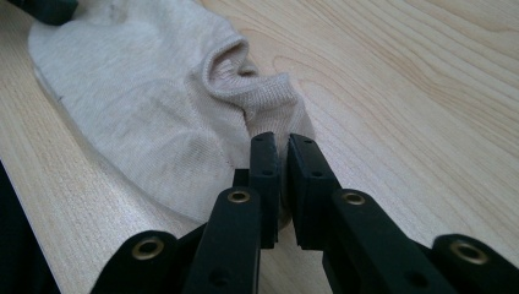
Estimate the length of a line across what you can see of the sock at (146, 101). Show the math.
True size ≈ 8.0 cm
Endpoints: (93, 147), (232, 30)
Apparent size = √((232 - 93)² + (147 - 30)²) = 182 px
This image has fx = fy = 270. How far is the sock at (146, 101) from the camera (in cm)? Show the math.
Depth = focal length × true size / apparent size = 270 × 8.0 / 182 = 11.9 cm
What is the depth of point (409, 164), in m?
0.12
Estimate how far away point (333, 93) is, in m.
0.14
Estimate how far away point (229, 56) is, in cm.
12.2
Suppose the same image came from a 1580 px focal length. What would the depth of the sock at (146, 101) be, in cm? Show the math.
Depth = focal length × true size / apparent size = 1580 × 8.0 / 182 = 69.5 cm
